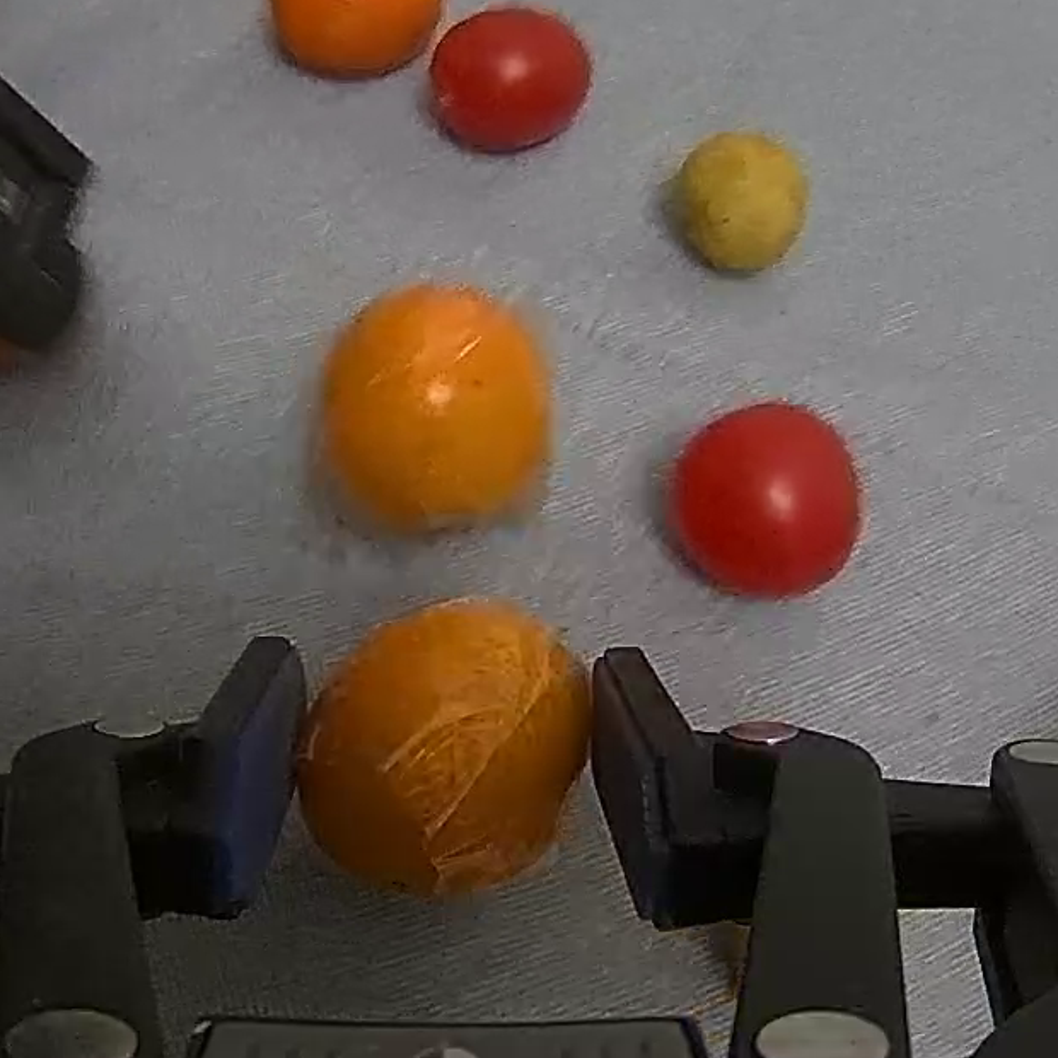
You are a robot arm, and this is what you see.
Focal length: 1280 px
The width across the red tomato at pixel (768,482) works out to 3 cm.
